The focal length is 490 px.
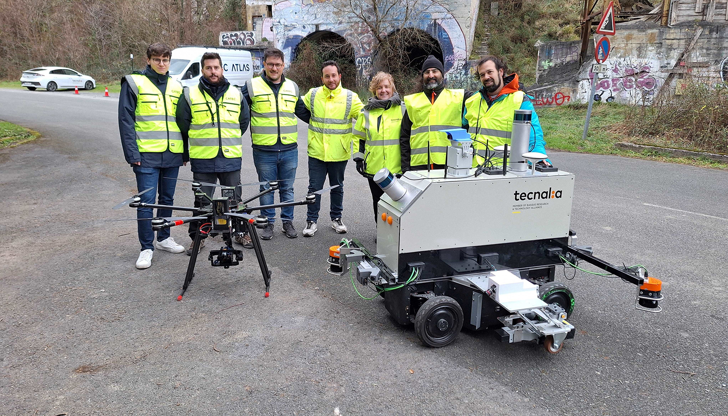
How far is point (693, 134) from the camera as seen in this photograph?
10789mm

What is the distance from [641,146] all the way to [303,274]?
361 inches

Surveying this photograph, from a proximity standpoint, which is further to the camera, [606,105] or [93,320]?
[606,105]

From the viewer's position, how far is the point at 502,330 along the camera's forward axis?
10.9 feet

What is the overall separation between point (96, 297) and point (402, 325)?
2.75 meters

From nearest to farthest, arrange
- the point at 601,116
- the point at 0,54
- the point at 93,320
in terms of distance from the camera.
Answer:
1. the point at 93,320
2. the point at 601,116
3. the point at 0,54

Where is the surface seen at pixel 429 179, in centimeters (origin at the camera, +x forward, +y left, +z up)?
(350, -46, 20)

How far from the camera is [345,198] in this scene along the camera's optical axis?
7.55 metres

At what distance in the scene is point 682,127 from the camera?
36.6 ft

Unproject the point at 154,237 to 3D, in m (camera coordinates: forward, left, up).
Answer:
(5.77, 2.45, -0.35)

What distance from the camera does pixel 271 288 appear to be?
4609 millimetres

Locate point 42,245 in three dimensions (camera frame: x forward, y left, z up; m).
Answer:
(5.63, 3.69, -0.43)

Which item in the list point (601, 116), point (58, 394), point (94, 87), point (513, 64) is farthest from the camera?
point (94, 87)

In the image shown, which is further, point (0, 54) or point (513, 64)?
point (0, 54)

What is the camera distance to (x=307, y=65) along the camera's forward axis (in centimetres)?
2444

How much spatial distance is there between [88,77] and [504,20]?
2400 centimetres

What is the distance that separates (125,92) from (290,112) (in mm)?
1757

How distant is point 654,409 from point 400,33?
20538 millimetres

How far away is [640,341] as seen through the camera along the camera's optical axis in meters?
3.64

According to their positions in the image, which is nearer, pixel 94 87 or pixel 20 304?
pixel 20 304

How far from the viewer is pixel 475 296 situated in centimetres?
358

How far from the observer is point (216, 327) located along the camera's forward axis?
3889 mm

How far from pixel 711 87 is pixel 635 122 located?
5.47 ft
